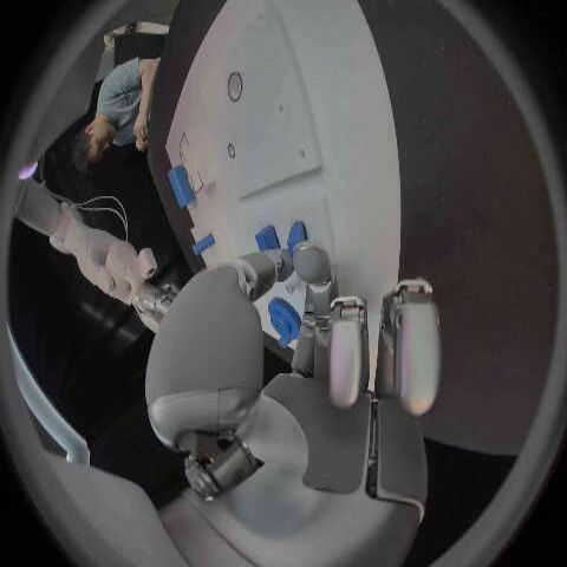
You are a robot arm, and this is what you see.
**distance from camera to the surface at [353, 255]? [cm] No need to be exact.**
Roughly 12 cm.

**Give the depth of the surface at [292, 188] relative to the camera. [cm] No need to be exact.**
Roughly 13 cm.

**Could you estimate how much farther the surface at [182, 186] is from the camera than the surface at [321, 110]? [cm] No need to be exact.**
Roughly 15 cm.

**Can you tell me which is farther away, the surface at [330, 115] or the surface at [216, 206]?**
The surface at [216, 206].

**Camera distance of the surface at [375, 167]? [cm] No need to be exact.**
Roughly 8 cm.

